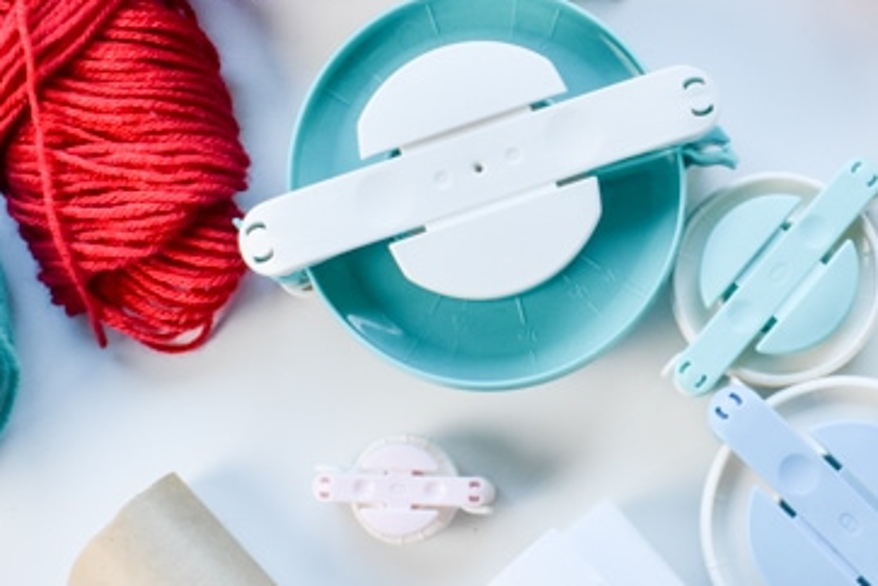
real length of the pom pom maker hinge at (477, 168)?
=> about 15.0 cm
depth from camera for the pom pom maker hinge at (477, 168)
=> about 72.4 cm
